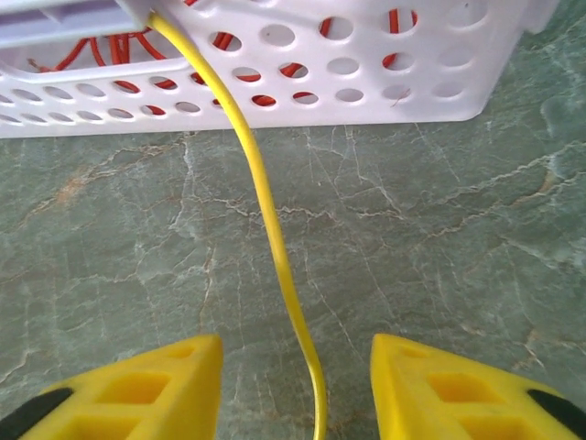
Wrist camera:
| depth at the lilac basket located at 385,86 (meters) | 0.105 |
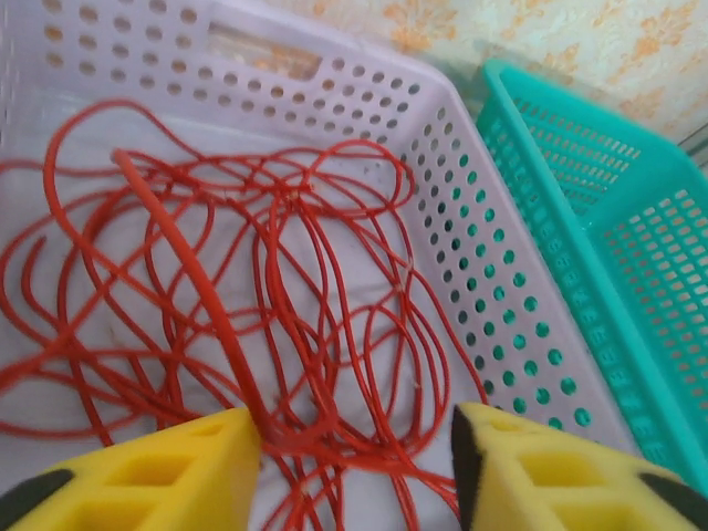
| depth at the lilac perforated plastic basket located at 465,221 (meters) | 0.271 |
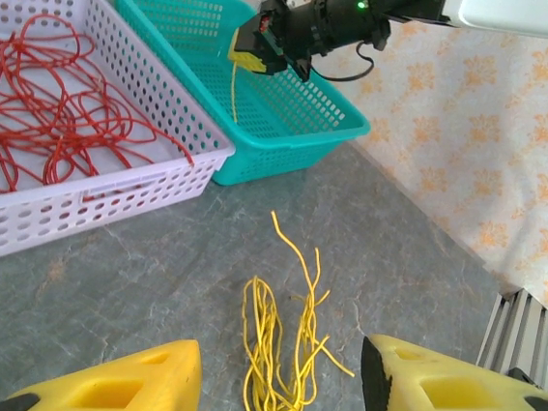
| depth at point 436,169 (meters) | 0.702 |
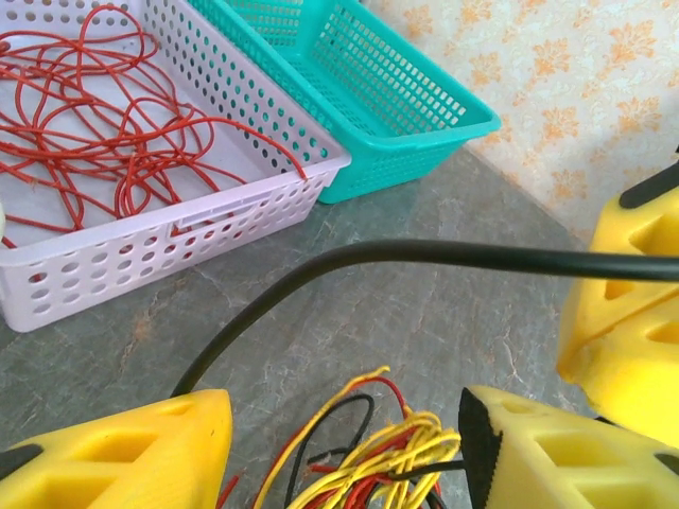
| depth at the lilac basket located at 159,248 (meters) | 0.254 |
